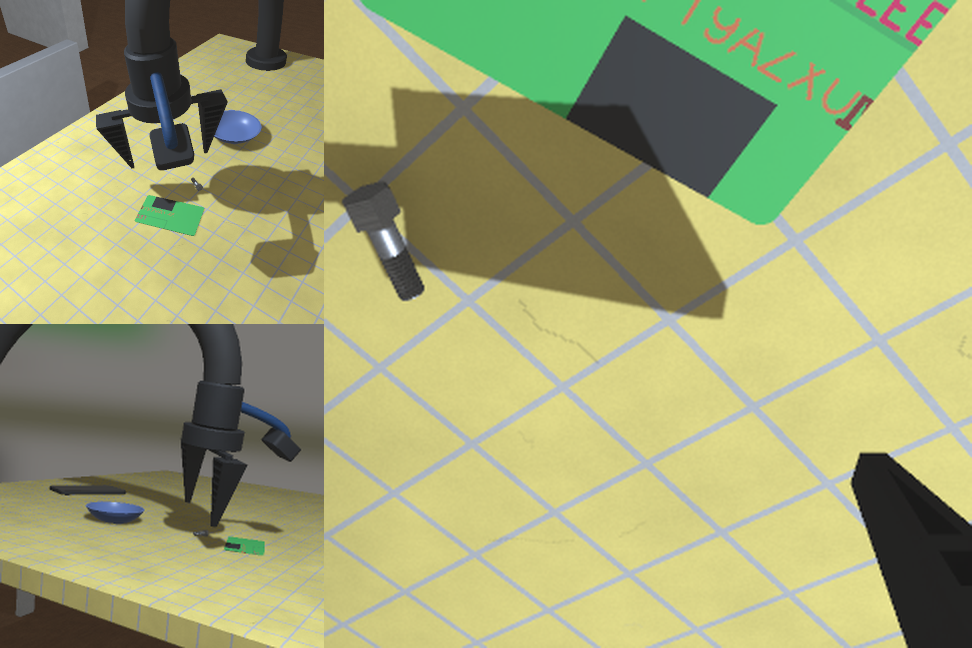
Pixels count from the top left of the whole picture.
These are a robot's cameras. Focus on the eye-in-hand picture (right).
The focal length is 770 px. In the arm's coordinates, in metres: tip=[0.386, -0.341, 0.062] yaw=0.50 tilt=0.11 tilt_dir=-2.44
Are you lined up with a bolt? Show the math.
Bolt: pixel (385, 233)
Where the gripper would land: (571, 322)
Error right in the image ≈ -0.036 m
Error up in the image ≈ 0.023 m
Image right, in the arm's axes = (cos(yaw), sin(yaw)) = (cos(0.50), sin(0.50)) = (0.878, 0.479)
Image up, in the arm's axes = (-sin(yaw), cos(yaw)) = (-0.479, 0.878)
Move = error right · image right + error up · image up = -0.036 · (0.878, 0.479) + 0.023 · (-0.479, 0.878) = (-0.043, 0.003) m
Goal = tip + move = (0.386, -0.341) + (-0.043, 0.003) = (0.343, -0.338) m
Distance to move = √((-0.043)² + 0.003²) = 0.043 m
Lined up (within 0.02 m)? 0.043 ≥ 0.02, so no
